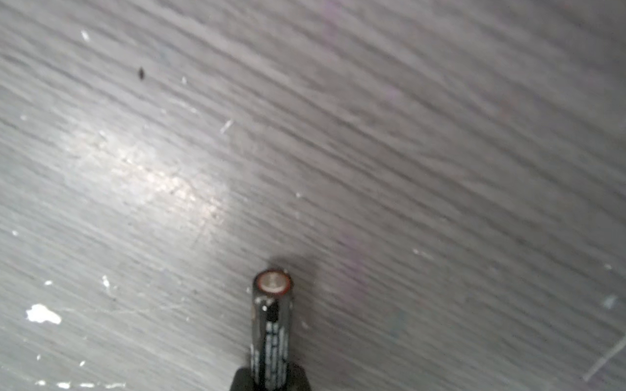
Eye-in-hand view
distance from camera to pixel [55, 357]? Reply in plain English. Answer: Looking through the camera, pixel [55, 357] is about 0.096 metres away.
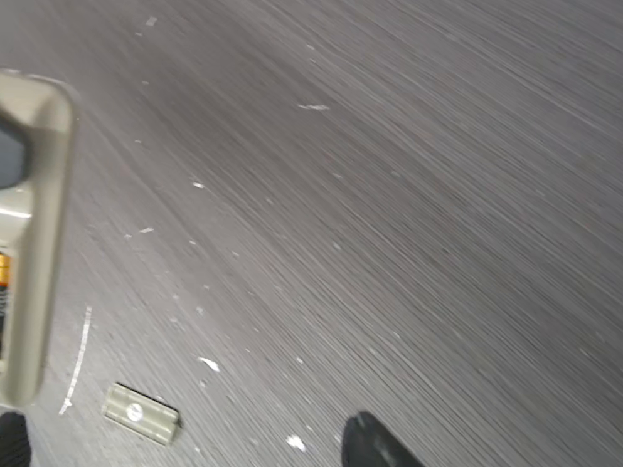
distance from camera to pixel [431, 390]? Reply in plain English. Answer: Looking through the camera, pixel [431, 390] is about 0.323 metres away.
